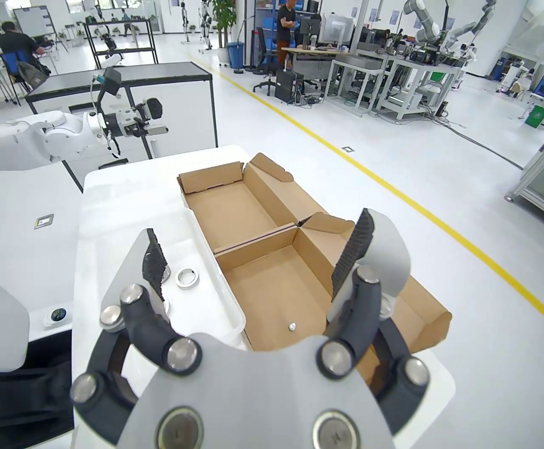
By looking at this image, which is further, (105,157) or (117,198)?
(105,157)

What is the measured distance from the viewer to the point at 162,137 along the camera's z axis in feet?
3.442

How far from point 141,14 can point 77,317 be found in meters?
7.246

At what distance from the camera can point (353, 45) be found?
353.8cm

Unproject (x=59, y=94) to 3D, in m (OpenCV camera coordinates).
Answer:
(-0.821, -0.502, 0.778)

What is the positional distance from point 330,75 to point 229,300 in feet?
14.209

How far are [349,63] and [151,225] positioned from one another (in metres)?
4.105

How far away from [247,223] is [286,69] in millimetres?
4073

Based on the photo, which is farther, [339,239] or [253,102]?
[253,102]

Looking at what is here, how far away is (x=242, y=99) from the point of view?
350.3 cm

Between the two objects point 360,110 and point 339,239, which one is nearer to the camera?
point 339,239

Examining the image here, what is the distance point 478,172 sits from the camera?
2220 mm

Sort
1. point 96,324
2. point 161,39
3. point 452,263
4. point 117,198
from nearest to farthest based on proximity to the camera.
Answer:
1. point 96,324
2. point 117,198
3. point 452,263
4. point 161,39

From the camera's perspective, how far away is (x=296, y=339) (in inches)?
15.01

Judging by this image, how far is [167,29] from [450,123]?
6922 millimetres

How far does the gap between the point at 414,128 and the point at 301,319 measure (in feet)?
12.704

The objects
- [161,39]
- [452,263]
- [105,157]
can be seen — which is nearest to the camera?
[105,157]

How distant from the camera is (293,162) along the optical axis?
2142mm

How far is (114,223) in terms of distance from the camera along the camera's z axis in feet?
1.839

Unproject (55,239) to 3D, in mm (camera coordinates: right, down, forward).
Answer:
(-1391, 146, 1337)

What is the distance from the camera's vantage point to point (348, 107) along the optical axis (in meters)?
3.377

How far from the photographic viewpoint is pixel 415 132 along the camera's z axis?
2947 mm

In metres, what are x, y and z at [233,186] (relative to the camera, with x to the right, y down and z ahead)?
(-0.102, -0.105, 0.700)
